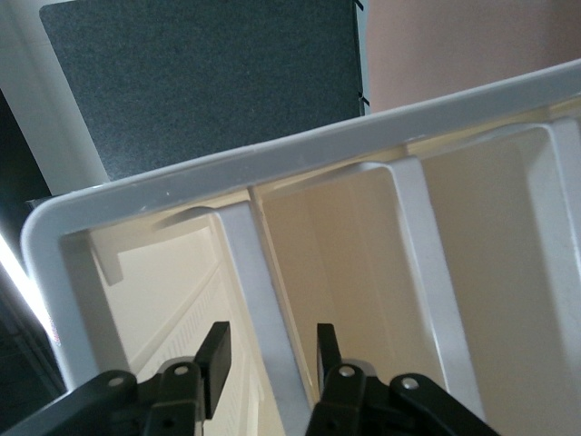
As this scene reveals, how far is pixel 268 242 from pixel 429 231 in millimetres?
62

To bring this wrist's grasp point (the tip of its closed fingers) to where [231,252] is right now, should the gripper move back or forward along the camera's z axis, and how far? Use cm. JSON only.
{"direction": "back", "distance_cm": 3.8}

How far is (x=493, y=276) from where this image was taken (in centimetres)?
18.3

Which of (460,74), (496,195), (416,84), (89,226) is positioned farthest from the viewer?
(416,84)

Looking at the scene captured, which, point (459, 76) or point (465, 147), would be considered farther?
point (459, 76)

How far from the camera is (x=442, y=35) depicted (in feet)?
1.15

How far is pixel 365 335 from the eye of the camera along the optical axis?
22.1cm

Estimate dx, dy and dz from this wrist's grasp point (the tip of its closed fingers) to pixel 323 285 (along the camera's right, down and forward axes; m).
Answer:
(0.030, -0.020, 0.068)

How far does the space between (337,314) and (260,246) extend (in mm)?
128

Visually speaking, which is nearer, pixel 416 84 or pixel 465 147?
pixel 465 147

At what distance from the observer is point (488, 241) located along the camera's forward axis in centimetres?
17.9

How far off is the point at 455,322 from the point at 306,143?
0.09 meters

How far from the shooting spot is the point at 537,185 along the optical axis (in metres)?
0.15

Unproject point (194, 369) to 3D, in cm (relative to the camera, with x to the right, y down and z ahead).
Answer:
(-3.3, 4.9, 11.7)

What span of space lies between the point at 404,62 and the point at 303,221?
322 millimetres

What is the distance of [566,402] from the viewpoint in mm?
174

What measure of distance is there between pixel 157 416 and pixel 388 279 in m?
0.12

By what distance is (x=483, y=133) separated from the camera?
5.79 inches

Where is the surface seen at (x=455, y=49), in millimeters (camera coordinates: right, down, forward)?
(156, -166, 337)

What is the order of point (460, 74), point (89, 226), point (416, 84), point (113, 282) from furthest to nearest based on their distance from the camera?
point (416, 84) → point (460, 74) → point (113, 282) → point (89, 226)

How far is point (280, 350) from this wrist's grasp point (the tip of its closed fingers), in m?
0.04

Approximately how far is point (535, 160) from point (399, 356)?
0.373 feet

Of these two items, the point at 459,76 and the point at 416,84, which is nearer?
the point at 459,76

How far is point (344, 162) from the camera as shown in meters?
0.13

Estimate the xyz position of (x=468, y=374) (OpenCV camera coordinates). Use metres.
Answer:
(0.069, 0.060, 0.138)

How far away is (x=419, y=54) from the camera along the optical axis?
399 millimetres

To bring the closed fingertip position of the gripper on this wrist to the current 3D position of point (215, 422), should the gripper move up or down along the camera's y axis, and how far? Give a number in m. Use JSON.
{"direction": "down", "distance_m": 0.080}
